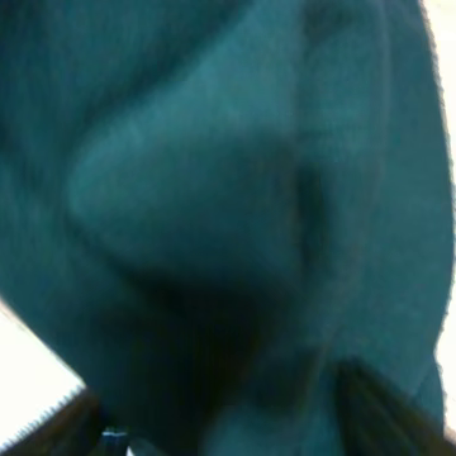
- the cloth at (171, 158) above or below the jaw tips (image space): above
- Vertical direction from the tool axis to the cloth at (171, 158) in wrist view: up
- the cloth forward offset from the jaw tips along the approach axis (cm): 9.8
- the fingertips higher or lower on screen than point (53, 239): lower
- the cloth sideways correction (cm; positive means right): -2.7
